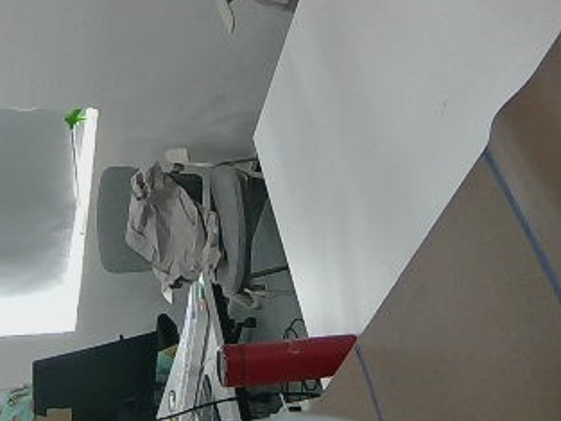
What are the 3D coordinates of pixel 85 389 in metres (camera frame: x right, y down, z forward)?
(-0.502, 0.458, 2.152)

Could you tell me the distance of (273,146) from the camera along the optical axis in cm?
170.4

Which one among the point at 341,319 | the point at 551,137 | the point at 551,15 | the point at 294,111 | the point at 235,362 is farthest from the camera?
the point at 294,111

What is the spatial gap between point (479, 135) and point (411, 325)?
0.791ft

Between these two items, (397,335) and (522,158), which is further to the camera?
(397,335)

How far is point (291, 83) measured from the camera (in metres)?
1.586

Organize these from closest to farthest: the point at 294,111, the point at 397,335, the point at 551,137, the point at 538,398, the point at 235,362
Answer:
the point at 551,137 → the point at 538,398 → the point at 397,335 → the point at 235,362 → the point at 294,111

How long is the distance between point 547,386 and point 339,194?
0.686 m

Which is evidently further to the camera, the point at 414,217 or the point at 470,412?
the point at 414,217

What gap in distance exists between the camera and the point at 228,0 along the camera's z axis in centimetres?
245.6

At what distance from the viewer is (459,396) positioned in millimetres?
897

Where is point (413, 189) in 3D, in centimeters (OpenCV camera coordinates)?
(18.4, -3.1, 117.1)

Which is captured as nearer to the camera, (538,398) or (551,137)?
(551,137)

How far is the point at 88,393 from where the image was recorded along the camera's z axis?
215.8 cm

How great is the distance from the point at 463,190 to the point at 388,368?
285mm

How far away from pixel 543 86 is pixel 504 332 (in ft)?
0.780

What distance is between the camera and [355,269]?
1.364 meters

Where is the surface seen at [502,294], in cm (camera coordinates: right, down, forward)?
(20.9, 7.8, 81.1)

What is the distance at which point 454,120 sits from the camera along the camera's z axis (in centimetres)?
106.0

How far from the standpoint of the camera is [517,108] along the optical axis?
759 millimetres

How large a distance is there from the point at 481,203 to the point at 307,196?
721mm

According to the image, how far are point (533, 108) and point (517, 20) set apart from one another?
8.91 inches

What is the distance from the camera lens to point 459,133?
3.457ft
